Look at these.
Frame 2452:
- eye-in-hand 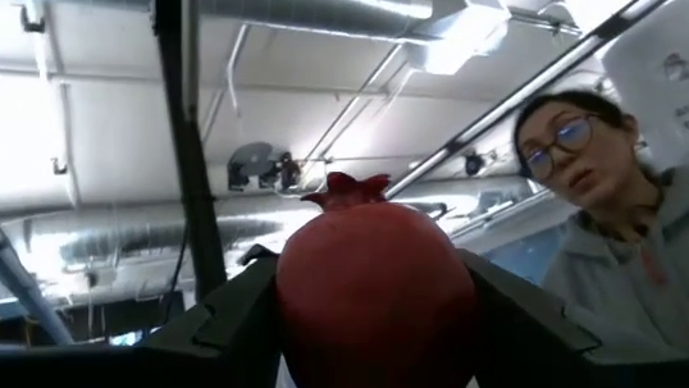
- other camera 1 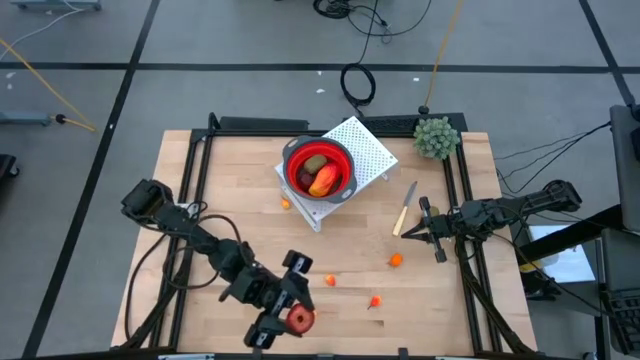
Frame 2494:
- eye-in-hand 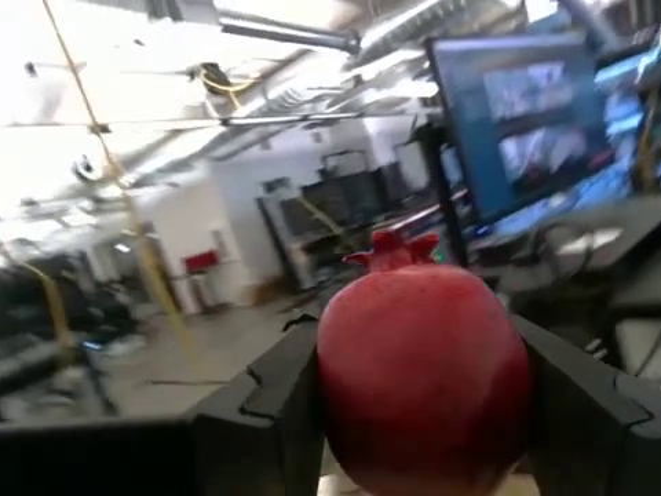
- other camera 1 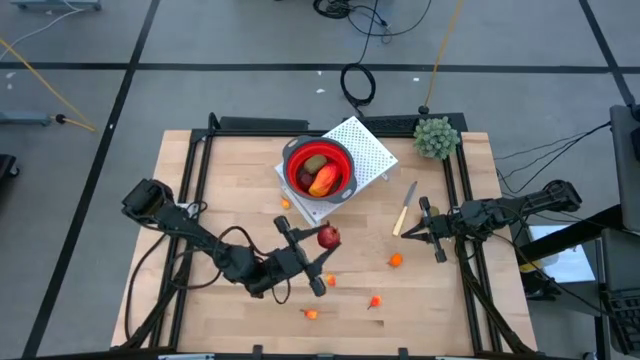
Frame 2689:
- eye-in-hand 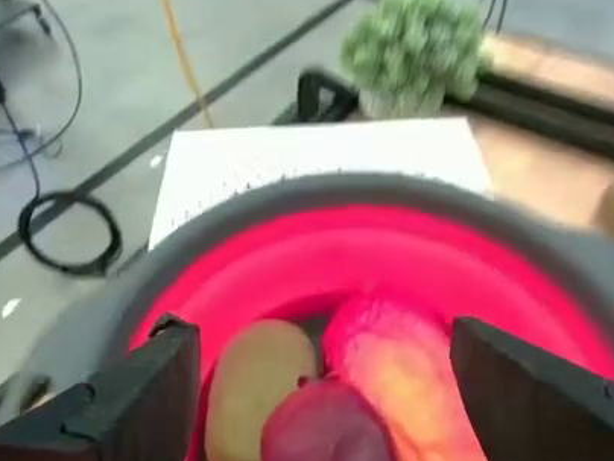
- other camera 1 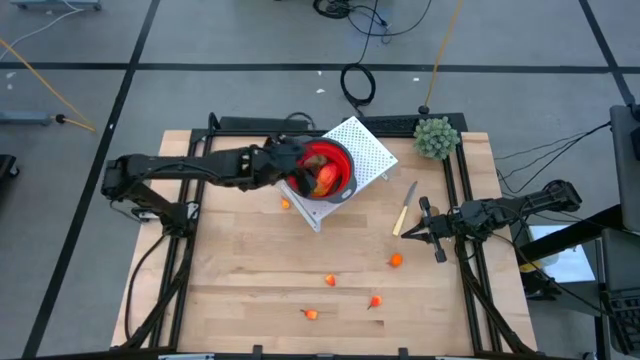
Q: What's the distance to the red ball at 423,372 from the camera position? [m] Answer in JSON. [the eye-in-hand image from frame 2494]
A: {"estimate_m": 0.08}
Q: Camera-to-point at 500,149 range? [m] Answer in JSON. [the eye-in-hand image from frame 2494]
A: {"estimate_m": 1.01}
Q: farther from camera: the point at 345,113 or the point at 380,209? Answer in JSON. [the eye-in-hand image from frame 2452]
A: {"estimate": "point at 345,113"}
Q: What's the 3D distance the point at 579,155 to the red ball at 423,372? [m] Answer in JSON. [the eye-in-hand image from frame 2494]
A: {"estimate_m": 1.32}
